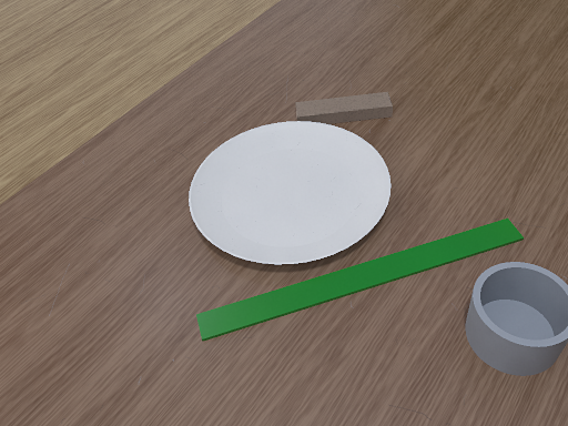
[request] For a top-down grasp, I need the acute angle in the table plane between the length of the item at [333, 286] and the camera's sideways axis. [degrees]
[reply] 17
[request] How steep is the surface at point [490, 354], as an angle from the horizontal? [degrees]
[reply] 88
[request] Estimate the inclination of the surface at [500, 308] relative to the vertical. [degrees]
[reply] 90
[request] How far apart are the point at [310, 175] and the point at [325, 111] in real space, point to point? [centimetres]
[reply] 8.8
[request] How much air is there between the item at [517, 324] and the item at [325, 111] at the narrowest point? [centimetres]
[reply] 23.6
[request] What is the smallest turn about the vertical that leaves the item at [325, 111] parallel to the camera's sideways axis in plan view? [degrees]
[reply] 3
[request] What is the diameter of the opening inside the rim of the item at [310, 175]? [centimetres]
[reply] 18.2
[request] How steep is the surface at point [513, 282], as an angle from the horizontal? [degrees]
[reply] 89
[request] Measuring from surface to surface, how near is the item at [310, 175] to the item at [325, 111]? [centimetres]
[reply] 1.0
